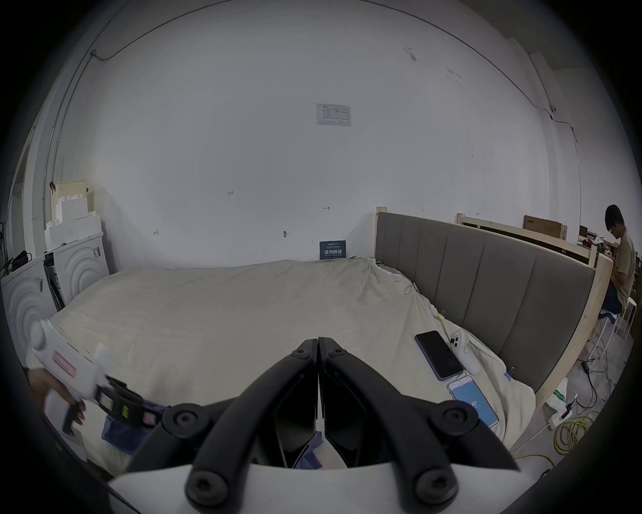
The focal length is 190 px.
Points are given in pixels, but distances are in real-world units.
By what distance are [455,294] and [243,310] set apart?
726 millimetres

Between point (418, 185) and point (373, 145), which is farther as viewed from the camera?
point (418, 185)

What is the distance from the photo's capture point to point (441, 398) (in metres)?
0.279

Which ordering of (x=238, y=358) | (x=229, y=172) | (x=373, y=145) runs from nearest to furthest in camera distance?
(x=238, y=358), (x=229, y=172), (x=373, y=145)

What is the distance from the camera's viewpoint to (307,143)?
105.6 centimetres

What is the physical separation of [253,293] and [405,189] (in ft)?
3.907

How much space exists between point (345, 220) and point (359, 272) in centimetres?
43.6

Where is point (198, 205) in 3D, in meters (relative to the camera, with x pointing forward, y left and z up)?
(1.054, 0.807, 0.339)

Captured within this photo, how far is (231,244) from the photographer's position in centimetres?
115.7

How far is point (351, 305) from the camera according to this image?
2.176 feet

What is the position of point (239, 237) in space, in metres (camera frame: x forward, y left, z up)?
(1.156, 0.531, 0.133)

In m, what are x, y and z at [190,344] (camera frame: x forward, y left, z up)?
(0.435, 0.387, -0.256)

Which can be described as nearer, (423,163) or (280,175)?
(280,175)

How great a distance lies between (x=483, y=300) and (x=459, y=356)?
0.541 ft

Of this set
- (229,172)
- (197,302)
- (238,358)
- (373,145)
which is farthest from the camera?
(373,145)

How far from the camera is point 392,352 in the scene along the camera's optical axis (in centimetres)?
43.3

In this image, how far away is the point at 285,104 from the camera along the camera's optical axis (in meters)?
0.952

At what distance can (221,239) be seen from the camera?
3.733 feet

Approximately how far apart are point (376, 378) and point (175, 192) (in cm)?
146.3

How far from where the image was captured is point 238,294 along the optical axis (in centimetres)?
74.9

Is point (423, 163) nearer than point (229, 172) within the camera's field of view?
No

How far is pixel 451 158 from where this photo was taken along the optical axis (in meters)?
1.195

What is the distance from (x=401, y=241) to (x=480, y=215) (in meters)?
1.304
